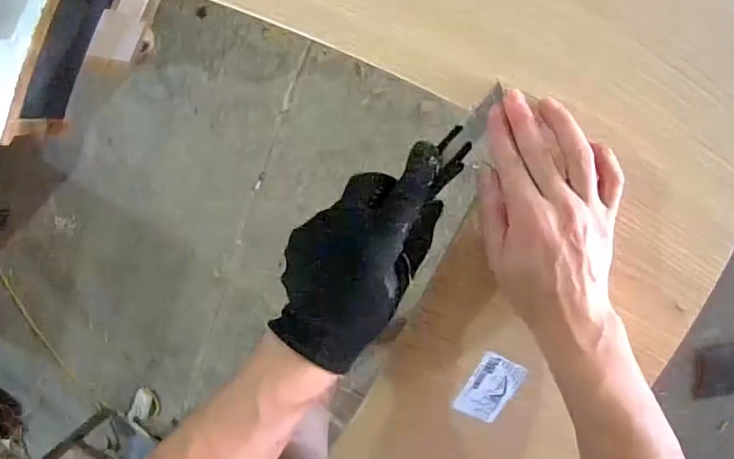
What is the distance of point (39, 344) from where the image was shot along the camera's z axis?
1.427 metres

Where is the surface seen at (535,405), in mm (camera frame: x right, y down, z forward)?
(145, 149, 404)

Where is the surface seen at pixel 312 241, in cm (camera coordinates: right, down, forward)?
(-3.8, 0.8, 35.8)

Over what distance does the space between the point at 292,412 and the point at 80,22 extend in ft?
1.482

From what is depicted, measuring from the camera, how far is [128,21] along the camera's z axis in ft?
3.024

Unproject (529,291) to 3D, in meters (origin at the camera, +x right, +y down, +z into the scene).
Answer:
(0.109, 0.041, 0.332)

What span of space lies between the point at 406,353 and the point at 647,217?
0.732 ft

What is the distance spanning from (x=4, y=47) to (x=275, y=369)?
0.418m

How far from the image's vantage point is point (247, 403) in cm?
33.5

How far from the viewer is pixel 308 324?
1.143ft

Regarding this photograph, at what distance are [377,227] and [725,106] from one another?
30.5 centimetres

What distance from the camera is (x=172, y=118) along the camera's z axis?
3.953ft

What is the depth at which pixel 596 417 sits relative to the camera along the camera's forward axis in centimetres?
30.8

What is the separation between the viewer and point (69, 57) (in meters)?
0.471

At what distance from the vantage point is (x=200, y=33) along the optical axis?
1164mm

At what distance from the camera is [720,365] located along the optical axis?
15.04 inches

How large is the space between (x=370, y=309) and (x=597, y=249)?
0.524 feet
